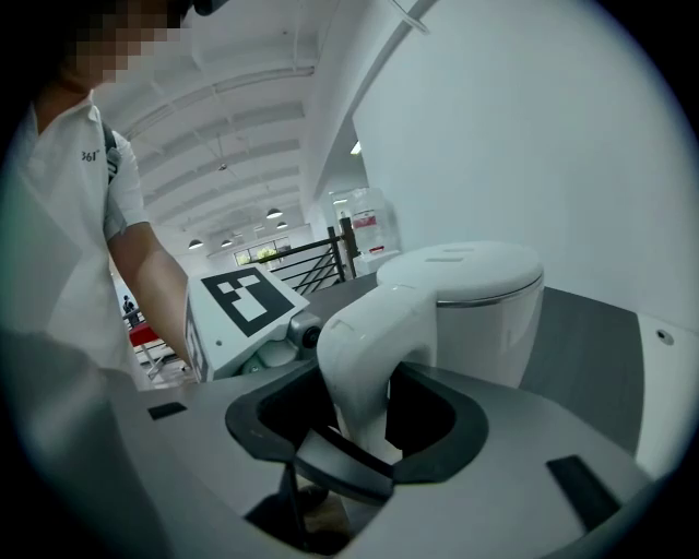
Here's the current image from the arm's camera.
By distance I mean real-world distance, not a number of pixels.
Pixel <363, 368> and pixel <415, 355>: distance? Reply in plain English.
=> My estimate is 3.2 centimetres.
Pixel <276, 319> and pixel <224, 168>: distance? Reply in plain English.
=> My estimate is 366.8 centimetres.
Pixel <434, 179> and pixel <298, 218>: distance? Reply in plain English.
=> My estimate is 517.8 centimetres.
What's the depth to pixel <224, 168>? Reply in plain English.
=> Around 219.5 centimetres.
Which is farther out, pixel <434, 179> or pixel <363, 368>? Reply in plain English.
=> I'd go with pixel <434, 179>.
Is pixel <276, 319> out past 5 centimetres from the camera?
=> yes
